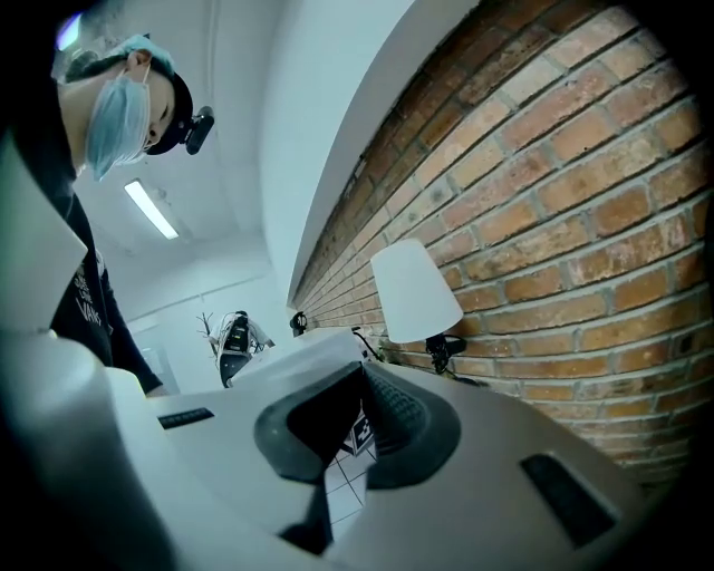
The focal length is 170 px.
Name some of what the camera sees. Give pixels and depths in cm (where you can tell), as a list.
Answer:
- lamp (412, 293): 27.7 cm
- brick wall (580, 213)

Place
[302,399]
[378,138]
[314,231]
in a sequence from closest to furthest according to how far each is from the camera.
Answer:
[302,399] < [378,138] < [314,231]

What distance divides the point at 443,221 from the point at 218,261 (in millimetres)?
3616

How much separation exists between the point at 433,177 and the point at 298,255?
83.8 centimetres

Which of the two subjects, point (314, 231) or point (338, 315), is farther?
point (338, 315)

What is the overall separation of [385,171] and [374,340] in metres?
0.662

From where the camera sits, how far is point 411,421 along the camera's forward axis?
0.062 m

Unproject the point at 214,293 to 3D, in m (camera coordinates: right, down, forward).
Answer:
(-2.592, 0.233, 2.447)

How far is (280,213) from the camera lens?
106.7 centimetres

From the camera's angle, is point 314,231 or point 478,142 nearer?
point 478,142

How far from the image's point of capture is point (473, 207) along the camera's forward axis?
0.266 meters

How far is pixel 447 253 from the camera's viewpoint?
0.344 meters

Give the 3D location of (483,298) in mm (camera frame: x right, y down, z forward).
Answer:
(252, 36, 299)

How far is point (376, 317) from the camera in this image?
0.673 meters

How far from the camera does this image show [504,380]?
11.02 inches

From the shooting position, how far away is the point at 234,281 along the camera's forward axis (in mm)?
2656

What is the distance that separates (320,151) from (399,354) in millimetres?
719

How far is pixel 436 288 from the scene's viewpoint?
276 mm
